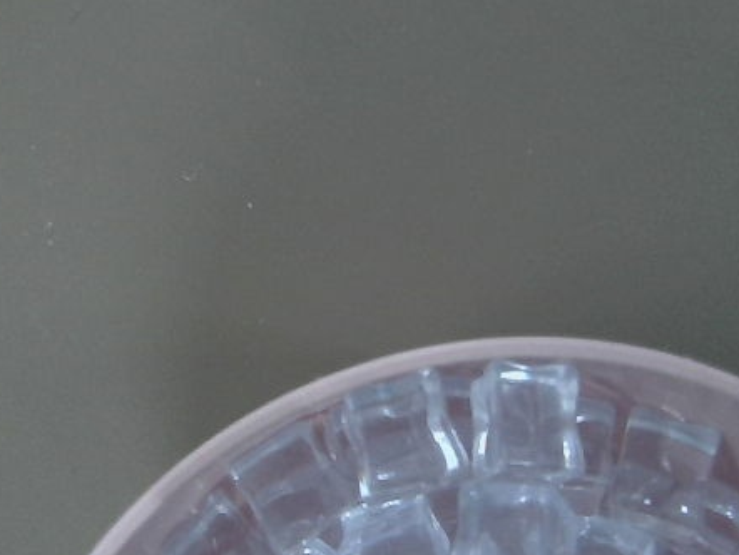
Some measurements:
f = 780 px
Which one is deeper in the image, point (x=624, y=338) or point (x=186, y=492)? Answer in JSON.

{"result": "point (x=624, y=338)"}

How far is it from point (x=216, y=323) over to point (x=624, y=338)? Answer in cm. Answer in JSON.

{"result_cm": 12.4}

Estimate how far point (x=520, y=94) lies from point (x=473, y=291) in the physical scene. Answer in cm. Answer in JSON.

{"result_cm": 6.1}

Give me the depth of point (x=216, y=323). Answer in cm. Answer in JSON.

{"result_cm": 23.1}

If I'm looking through this camera, how far away is point (x=520, y=94)? Answer in cm. Answer in JSON.

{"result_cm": 23.5}

Tell me the distance from the viewpoint to point (x=473, y=291). Answer in cm. Answer in JSON.

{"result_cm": 23.6}

Please estimate how far point (x=186, y=492) lies from point (x=413, y=19). Answer in cm. Answer in JSON.

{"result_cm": 14.8}

For this image, determine the depth of point (x=413, y=19). Answer in cm. Answer in JSON.

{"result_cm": 23.1}

